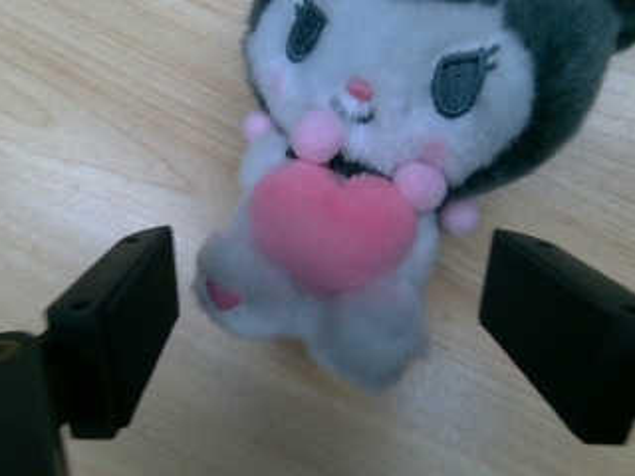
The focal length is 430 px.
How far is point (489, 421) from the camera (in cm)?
13.3
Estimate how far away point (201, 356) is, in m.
0.14
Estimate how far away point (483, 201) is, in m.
0.12
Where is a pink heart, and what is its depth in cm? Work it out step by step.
Location: (340, 199)
Endpoints: (251, 213), (405, 249)
Apparent span = sqrt((405 - 251)^2 + (249 - 213)^2) = 158 px
Physical span ≈ 3.0 cm
Depth = focal length * physical span / apparent span = 430 * 3.0 / 158 = 8.2 cm
